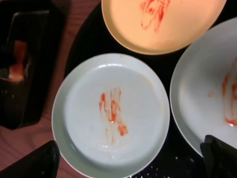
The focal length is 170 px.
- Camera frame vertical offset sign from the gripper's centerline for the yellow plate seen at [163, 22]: up
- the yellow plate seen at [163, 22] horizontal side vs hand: right
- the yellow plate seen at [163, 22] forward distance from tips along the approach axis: 0.198 m
